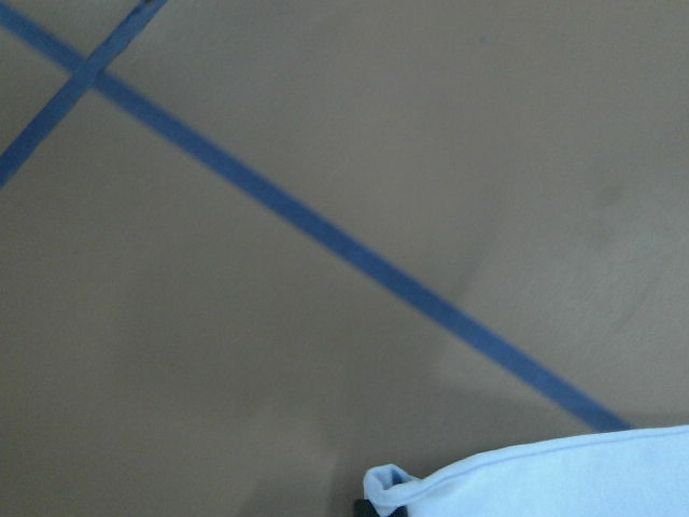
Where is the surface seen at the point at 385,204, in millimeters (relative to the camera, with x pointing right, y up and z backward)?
(18, 26, -226)

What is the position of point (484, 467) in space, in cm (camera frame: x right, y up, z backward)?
(5.6, -8.3, -20.0)

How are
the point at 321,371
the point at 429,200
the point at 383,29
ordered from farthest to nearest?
the point at 383,29 → the point at 429,200 → the point at 321,371

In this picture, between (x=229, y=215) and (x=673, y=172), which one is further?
(x=673, y=172)

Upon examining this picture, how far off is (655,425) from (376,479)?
123 millimetres

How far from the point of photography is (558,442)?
0.676 feet

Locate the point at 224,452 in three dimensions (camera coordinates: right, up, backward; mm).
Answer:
(-48, -76, -199)

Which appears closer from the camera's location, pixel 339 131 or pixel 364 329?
pixel 364 329

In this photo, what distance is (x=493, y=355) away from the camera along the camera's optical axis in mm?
214

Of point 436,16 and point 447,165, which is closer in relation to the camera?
point 447,165

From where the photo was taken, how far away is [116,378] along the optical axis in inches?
7.99

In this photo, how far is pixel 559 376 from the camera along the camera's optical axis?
214mm

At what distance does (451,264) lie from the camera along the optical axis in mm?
221

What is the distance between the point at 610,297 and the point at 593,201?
0.149ft

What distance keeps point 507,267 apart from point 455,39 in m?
0.12

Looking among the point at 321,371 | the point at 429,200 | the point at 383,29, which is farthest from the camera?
the point at 383,29

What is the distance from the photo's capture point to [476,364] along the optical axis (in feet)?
0.70

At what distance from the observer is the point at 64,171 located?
0.22 metres

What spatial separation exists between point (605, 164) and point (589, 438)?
0.416ft

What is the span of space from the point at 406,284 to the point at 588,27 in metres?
0.17

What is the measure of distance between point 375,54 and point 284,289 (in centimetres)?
12.5

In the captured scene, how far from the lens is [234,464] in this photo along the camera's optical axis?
0.651ft

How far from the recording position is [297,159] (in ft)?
0.75
